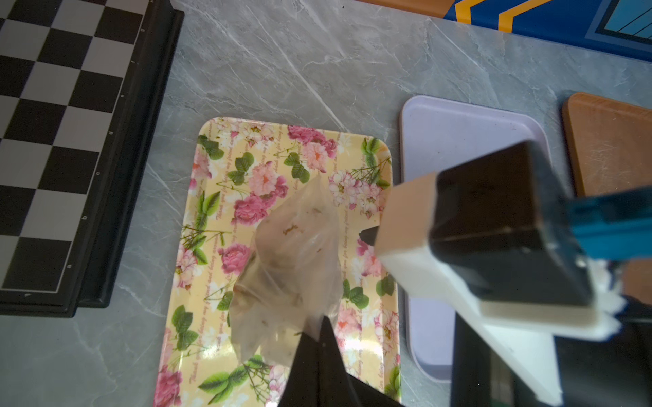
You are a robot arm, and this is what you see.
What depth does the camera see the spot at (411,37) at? 0.338 meters.
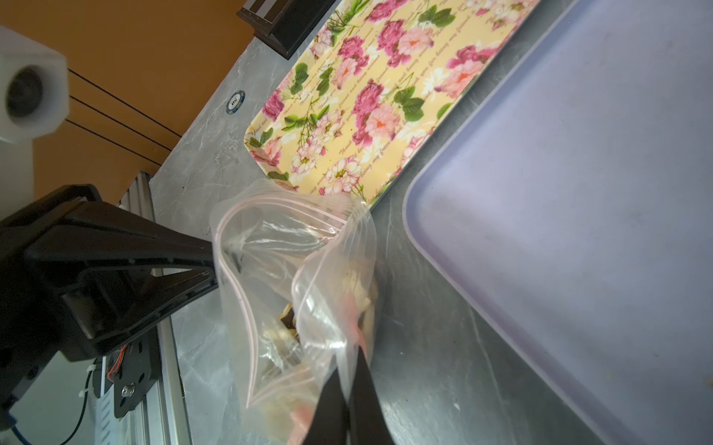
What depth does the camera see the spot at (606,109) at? 0.139 meters.
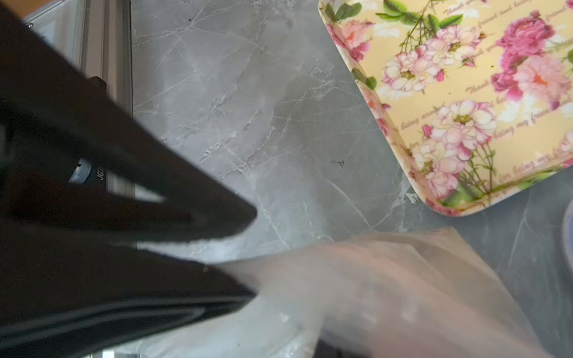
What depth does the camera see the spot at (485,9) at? 0.207 meters.
